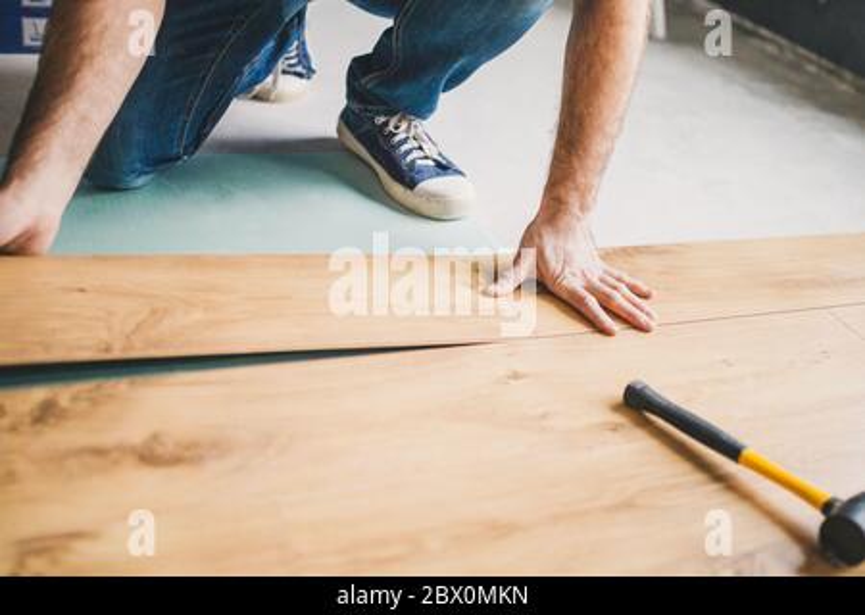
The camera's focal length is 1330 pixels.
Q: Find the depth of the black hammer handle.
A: 1.32 m.
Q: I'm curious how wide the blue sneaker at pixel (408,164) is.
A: 0.10 m.
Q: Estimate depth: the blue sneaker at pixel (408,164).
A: 1.85 m.
